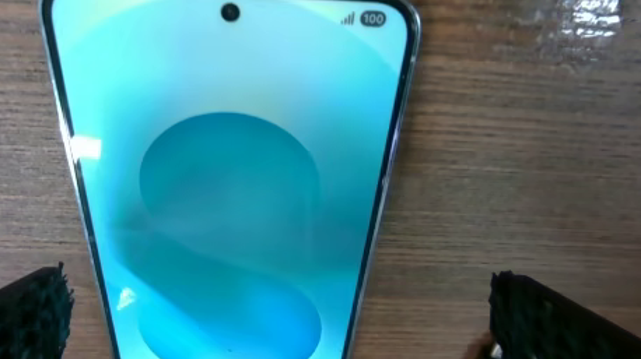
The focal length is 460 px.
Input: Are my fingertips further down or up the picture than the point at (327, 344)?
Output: up
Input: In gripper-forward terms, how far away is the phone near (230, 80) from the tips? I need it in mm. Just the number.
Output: 15
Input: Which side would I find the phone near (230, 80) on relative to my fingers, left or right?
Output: left
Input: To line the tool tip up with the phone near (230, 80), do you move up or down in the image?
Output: up
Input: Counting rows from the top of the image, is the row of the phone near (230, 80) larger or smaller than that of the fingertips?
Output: smaller
